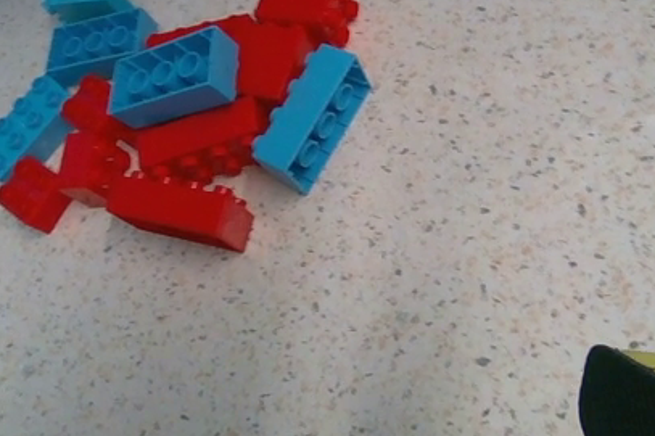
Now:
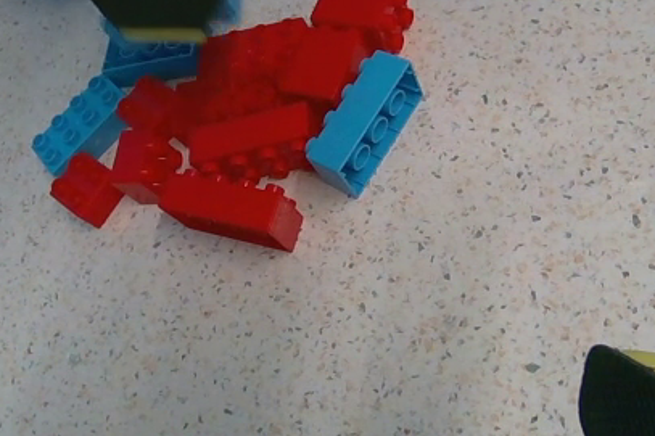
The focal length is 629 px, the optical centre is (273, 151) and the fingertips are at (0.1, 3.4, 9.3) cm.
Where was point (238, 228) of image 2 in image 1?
[188, 231]
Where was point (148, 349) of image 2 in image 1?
[103, 357]
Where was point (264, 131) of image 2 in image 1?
[211, 130]
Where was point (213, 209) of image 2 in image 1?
[162, 213]
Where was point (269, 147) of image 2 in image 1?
[218, 145]
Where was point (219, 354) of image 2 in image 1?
[174, 359]
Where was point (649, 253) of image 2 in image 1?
[594, 242]
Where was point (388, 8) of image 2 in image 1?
[332, 2]
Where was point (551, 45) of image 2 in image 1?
[497, 33]
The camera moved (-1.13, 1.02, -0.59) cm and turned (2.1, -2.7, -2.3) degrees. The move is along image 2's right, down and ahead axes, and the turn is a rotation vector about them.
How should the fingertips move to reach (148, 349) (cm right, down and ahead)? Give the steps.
Match in image 1: (103, 357)
Lens distortion: small
Corrected for the turn = (103, 357) rotated by (-2.1, 2.7, 2.3) degrees = (124, 374)
Disparity in y = 374 - 349 = 25 px
Pixels from centre = 374 - 151 = 223 px
Depth = (focal length * move down - pixels from centre * move ahead) / disparity = (629 * 1.02 - 223 * (-0.59)) / 25 = (641.58 - (-131.57)) / 25 = 773.15 / 25 = 30.9 cm
Right of the camera = (x - centre x) * depth / focal length = (148 - 273) * 30.9 / 629 = -6.1 cm
Down from the camera = (y - centre y) * depth / focal length = (349 - 151) * 30.9 / 629 = 9.7 cm
Offset = (right, down, depth) - fingertips = (-6.1, 9.7, 30.9) - (0.1, 3.4, 9.3) = (-6.2, 6.3, 21.6) cm
Between the fingers? no
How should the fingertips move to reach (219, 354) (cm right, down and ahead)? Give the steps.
Match in image 1: (174, 359)
Lens distortion: small
Corrected for the turn = (174, 359) rotated by (-2.1, 2.7, 2.3) degrees = (194, 380)
Disparity in y = 380 - 354 = 26 px
Pixels from centre = 380 - 151 = 229 px
Depth = (focal length * move down - pixels from centre * move ahead) / disparity = (629 * 1.02 - 229 * (-0.59)) / 26 = (641.58 - (-135.11)) / 26 = 776.69 / 26 = 29.9 cm
Right of the camera = (x - centre x) * depth / focal length = (219 - 273) * 29.9 / 629 = -2.6 cm
Down from the camera = (y - centre y) * depth / focal length = (354 - 151) * 29.9 / 629 = 9.6 cm
Offset = (right, down, depth) - fingertips = (-2.6, 9.6, 29.9) - (0.1, 3.4, 9.3) = (-2.7, 6.2, 20.6) cm
Between the fingers? no
